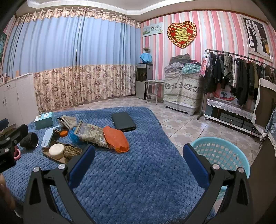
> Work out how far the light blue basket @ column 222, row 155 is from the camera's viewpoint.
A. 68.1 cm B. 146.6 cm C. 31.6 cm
C
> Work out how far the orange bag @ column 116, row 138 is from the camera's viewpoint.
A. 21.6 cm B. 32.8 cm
B
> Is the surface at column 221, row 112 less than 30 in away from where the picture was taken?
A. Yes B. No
B
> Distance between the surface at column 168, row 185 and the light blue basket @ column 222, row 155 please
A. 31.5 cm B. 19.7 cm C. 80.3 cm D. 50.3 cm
A
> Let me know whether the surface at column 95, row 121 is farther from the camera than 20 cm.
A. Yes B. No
A
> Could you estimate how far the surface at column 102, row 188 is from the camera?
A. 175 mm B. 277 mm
A
